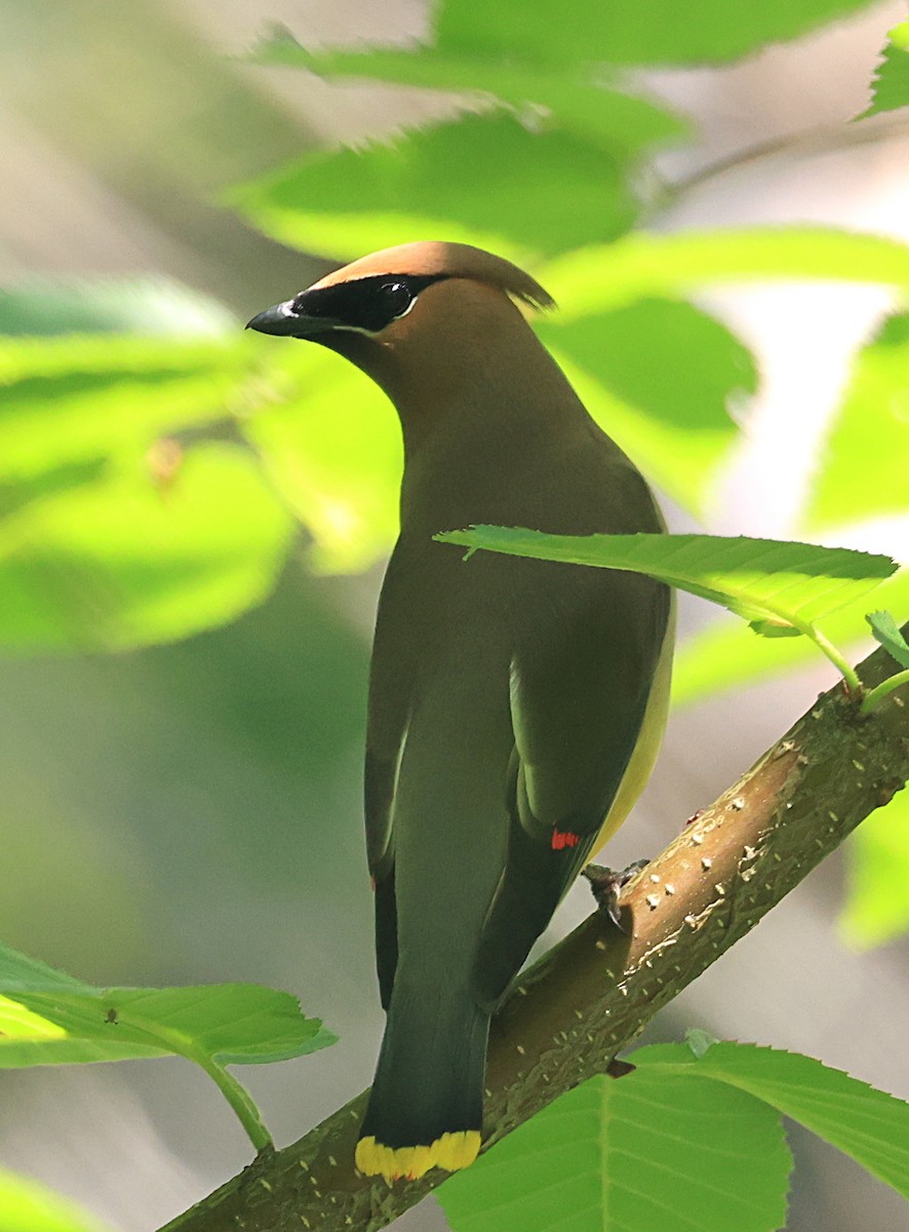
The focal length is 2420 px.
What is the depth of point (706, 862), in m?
0.388
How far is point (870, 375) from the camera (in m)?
0.415
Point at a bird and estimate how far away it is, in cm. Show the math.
Pixel: (485, 670)
Endpoints: (464, 1165), (485, 257)
Size in pixels = √((485 - 464)² + (1165 - 257)²) = 908 px
Actual size ≈ 16.3 cm
Depth = focal length · actual size / size in pixels = 2420 · 16.3 / 908 = 43.4 cm
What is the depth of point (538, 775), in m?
0.418
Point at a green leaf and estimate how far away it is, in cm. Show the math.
Pixel: (712, 567)
Endpoints: (435, 537), (890, 574)
Size in pixels = √((890 - 435)² + (574 - 537)²) = 457 px
Actual size ≈ 6.3 cm
Depth = focal length · actual size / size in pixels = 2420 · 6.3 / 457 = 33.4 cm
